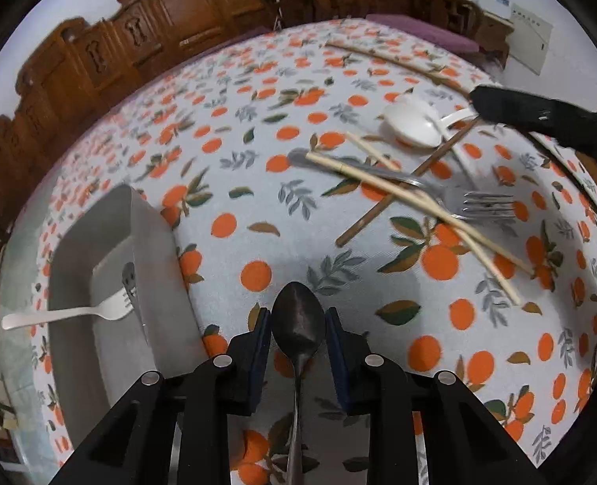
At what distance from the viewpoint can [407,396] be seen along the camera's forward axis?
5.7cm

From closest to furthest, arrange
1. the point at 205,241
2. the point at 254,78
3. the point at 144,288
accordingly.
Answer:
1. the point at 144,288
2. the point at 205,241
3. the point at 254,78

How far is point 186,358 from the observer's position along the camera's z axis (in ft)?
0.351

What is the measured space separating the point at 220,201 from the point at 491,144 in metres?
0.265

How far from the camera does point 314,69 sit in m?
0.270

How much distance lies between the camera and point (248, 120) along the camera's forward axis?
23.0 cm

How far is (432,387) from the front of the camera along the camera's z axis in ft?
0.204

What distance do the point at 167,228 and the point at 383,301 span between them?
165 millimetres

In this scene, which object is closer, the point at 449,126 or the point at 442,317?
the point at 442,317

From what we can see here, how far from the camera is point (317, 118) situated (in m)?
0.213

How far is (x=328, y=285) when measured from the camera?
0.465 ft

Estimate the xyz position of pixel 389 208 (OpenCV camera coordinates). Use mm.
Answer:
(63, -24, 158)

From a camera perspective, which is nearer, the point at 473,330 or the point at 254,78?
the point at 473,330

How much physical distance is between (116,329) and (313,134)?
0.238 meters

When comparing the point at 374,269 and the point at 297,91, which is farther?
the point at 297,91

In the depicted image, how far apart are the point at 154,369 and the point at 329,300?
13.0cm

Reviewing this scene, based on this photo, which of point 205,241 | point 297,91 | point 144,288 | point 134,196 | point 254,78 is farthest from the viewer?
point 254,78

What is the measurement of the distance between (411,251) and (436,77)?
0.282 meters

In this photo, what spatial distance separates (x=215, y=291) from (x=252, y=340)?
69 mm

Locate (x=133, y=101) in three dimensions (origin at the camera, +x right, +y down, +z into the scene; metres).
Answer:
(-0.366, -0.321, 0.381)

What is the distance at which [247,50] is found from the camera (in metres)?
0.368

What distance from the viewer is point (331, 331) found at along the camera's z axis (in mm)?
101

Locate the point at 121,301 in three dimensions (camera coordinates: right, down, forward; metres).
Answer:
(-0.145, 0.046, 0.155)
